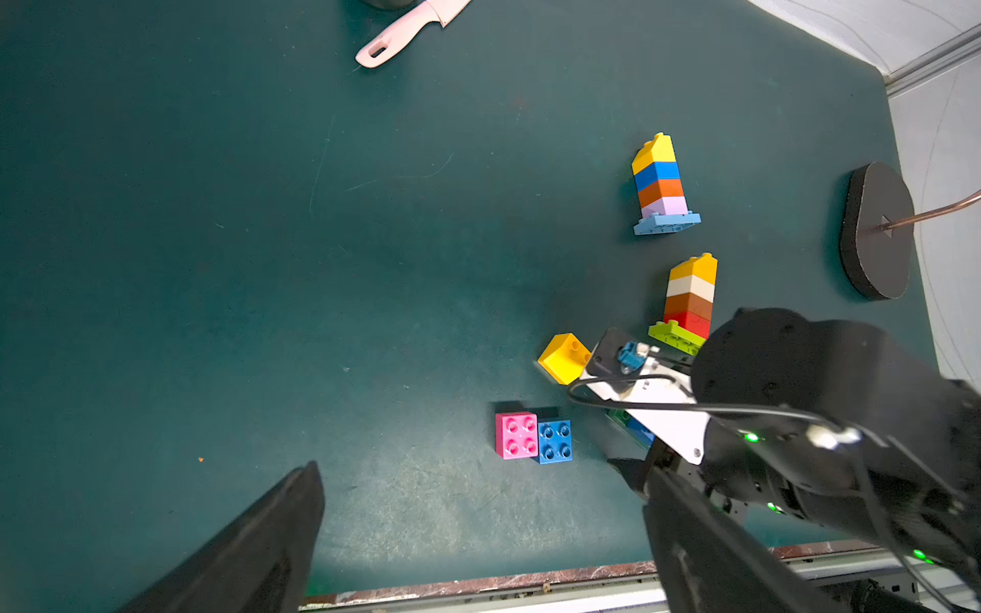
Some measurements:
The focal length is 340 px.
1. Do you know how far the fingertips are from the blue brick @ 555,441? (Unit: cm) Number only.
22.1
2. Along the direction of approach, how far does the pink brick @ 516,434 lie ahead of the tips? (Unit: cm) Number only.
14.6
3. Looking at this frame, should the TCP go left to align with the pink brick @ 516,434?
No
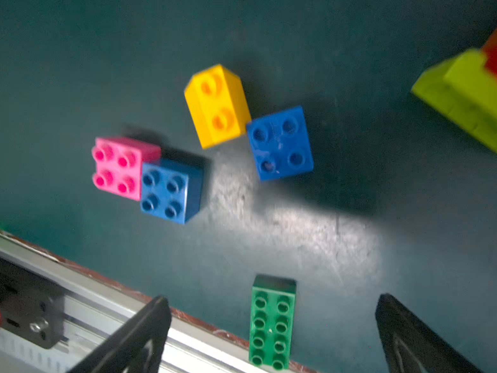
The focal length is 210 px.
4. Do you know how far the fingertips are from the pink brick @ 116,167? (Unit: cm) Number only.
12.4
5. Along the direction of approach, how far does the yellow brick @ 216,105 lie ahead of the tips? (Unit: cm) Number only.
5.3
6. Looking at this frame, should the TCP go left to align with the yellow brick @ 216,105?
Yes
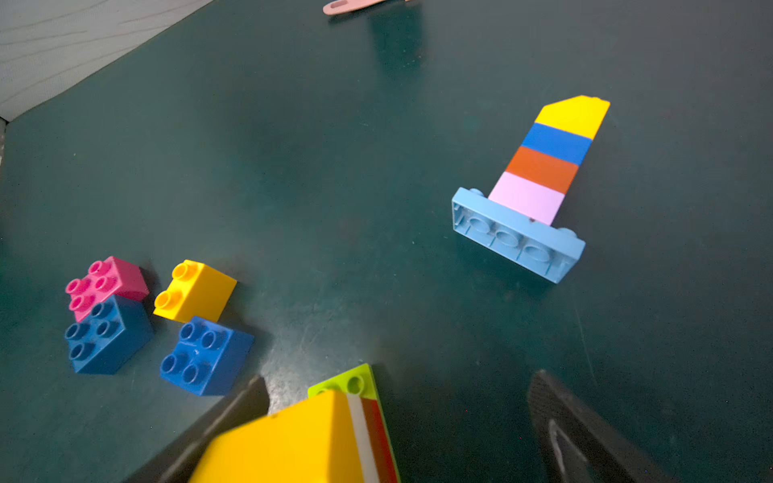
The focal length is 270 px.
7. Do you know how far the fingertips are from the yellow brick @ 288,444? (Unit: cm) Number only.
4.8
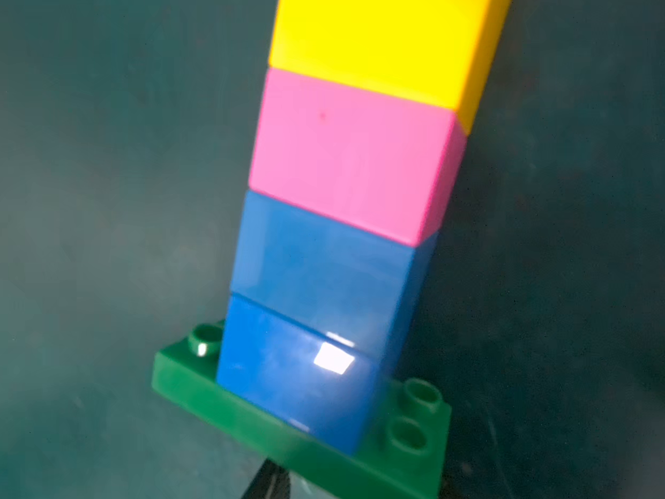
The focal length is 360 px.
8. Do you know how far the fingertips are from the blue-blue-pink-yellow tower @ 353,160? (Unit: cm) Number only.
7.7
